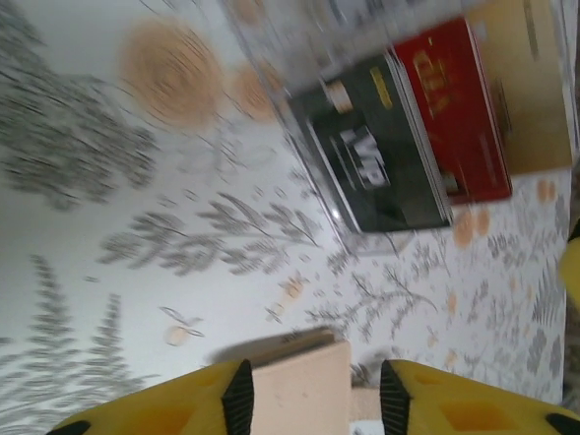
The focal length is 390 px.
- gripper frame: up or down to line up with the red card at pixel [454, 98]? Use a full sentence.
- To aim directly at the red card at pixel [454, 98], the end effector must shift, in its own frame, up.
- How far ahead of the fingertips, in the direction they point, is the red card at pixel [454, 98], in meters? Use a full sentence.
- Projected onto the approach axis, the distance from the fingertips to the red card at pixel [454, 98] comes to 0.118 m.
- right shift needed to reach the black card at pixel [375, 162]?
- Yes
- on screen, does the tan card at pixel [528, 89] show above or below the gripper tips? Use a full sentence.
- In the photo, the tan card at pixel [528, 89] is above the gripper tips.
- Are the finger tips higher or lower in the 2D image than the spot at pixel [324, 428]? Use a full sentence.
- The finger tips are higher in the 2D image.
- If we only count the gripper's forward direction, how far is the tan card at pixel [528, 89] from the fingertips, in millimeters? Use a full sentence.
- The along-axis distance from the fingertips to the tan card at pixel [528, 89] works out to 121 mm.
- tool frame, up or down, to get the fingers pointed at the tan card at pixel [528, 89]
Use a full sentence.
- For pointing at the tan card at pixel [528, 89], the required vertical shift in the end effector's frame is up.
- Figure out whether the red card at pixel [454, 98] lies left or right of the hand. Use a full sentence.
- With the gripper as reference, the red card at pixel [454, 98] sits to the right.
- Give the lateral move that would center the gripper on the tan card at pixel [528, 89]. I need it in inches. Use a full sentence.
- The TCP must translate sideways to align with the tan card at pixel [528, 89], by 3.9 in to the right.
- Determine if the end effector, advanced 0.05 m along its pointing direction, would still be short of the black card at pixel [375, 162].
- Yes
